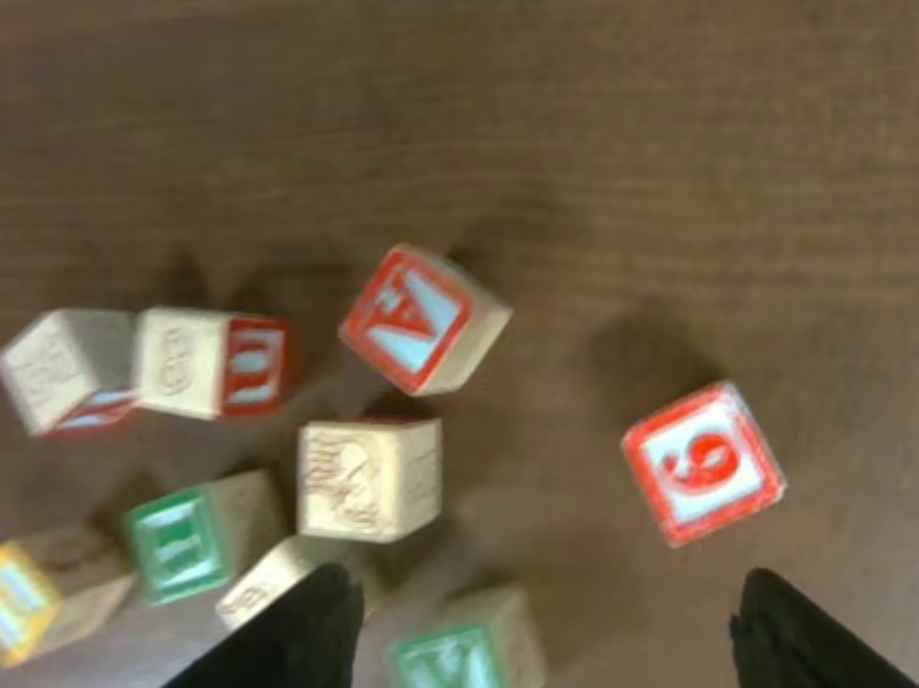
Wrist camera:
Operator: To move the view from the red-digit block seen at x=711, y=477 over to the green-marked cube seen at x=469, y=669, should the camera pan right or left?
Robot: left
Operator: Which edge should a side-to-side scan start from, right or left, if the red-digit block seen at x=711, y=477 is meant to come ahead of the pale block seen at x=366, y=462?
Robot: right
